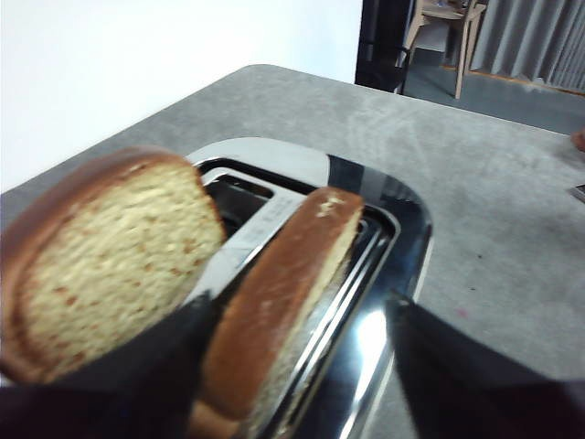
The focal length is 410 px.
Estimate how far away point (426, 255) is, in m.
0.210
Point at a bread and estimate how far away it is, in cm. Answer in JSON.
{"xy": [283, 285], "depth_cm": 11.9}
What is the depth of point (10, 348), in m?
0.140
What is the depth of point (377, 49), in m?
2.419
